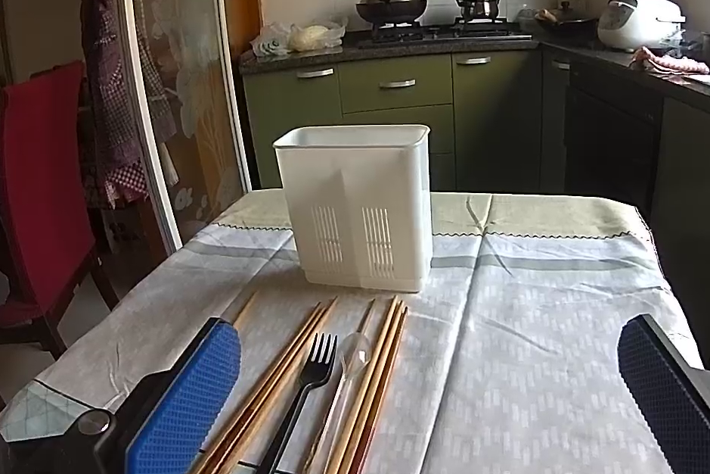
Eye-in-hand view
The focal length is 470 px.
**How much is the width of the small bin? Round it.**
0.14 meters.

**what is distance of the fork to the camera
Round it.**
0.38 meters.

